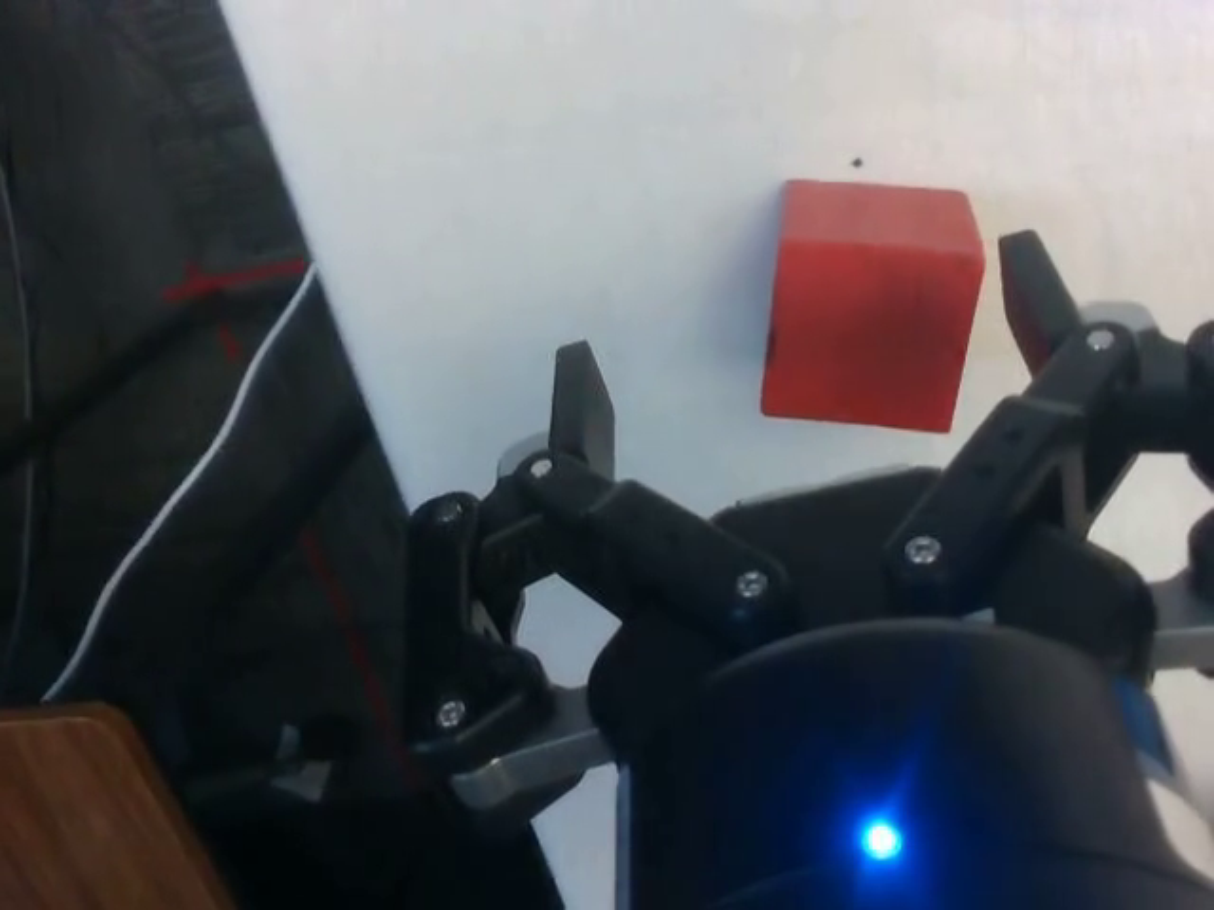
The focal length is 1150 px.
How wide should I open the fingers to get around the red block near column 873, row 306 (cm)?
4.8 cm
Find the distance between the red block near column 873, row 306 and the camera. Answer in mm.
282 mm
